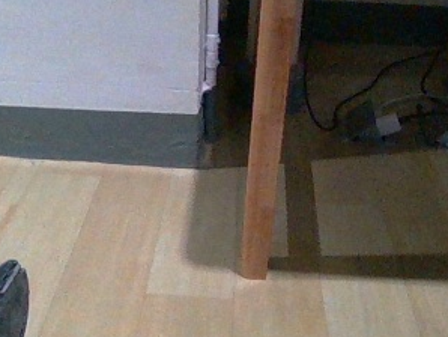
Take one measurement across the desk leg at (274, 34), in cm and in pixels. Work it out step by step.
Actual span: about 3.9 cm
Edge pixels: (259, 34), (295, 36)
Apparent span = sqrt((295 - 259)^2 + (36 - 34)^2) = 36 px
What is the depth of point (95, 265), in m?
0.860
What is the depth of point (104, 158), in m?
1.010
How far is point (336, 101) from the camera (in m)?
1.330
